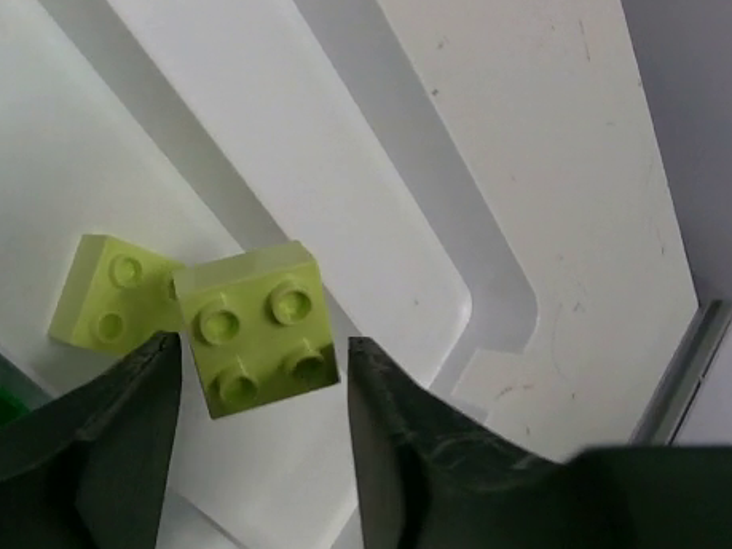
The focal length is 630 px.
(1) Give the straight-line distance between the green brick located at 255,312 and the tool tip. Use inches. Answer in JSON.
Solution: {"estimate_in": 0.4}
